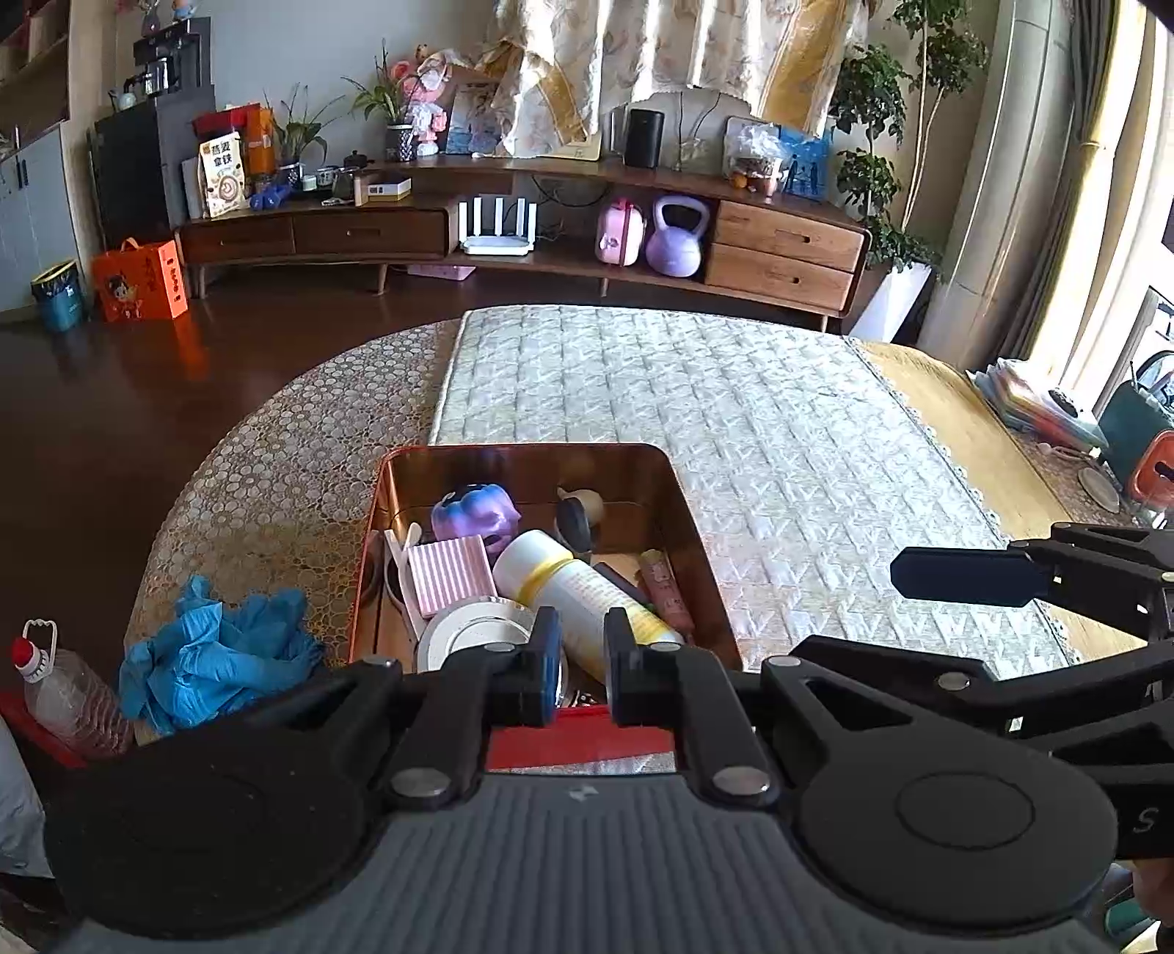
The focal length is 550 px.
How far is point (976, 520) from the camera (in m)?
0.435
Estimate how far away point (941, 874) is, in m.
0.037
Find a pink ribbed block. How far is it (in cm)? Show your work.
Location: (450, 571)
Opposite edges: (415, 583), (489, 565)
Size in pixels = √((489 - 415)² + (583 - 565)²) = 76 px
Physical size ≈ 4.2 cm
Distance = focal length × physical size / size in pixels = 550 × 4.2 / 76 = 30.4 cm
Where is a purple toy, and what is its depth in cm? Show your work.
Location: (483, 511)
Opposite edges: (437, 503), (517, 528)
Size in pixels = √((517 - 437)² + (528 - 503)²) = 84 px
Physical size ≈ 5.0 cm
Distance = focal length × physical size / size in pixels = 550 × 5.0 / 84 = 32.7 cm
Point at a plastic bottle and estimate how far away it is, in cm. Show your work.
Location: (536, 571)
Opposite edges: (563, 634), (607, 579)
Size in pixels = √((607 - 563)² + (634 - 579)²) = 70 px
Physical size ≈ 3.7 cm
Distance = focal length × physical size / size in pixels = 550 × 3.7 / 70 = 29.1 cm
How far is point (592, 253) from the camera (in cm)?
176.0
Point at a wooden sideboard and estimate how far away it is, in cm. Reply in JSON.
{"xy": [784, 249], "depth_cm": 156.0}
